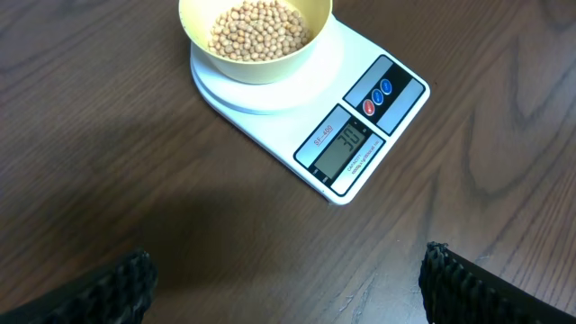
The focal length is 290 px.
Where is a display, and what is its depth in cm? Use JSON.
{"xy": [351, 139], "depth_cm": 25.7}
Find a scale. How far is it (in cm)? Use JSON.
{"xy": [328, 117], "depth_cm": 26.0}
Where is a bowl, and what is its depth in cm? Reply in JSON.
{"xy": [196, 26], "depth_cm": 24.0}
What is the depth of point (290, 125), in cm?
25.6
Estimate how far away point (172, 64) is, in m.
0.304
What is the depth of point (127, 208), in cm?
25.2
